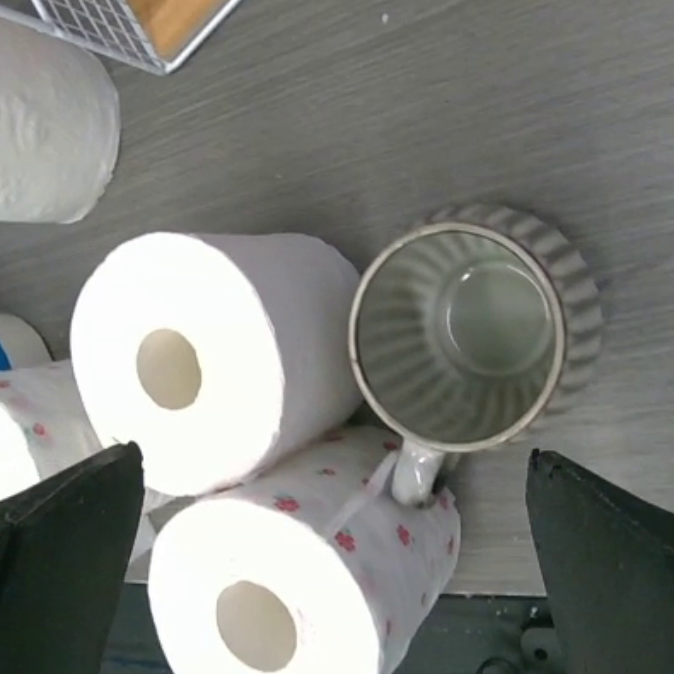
What's the cup at pixel (473, 328)'s width? 9.9 cm
Which lies at a shorter distance from the camera: the cup at pixel (473, 328) or the white roll at pixel (296, 584)? the white roll
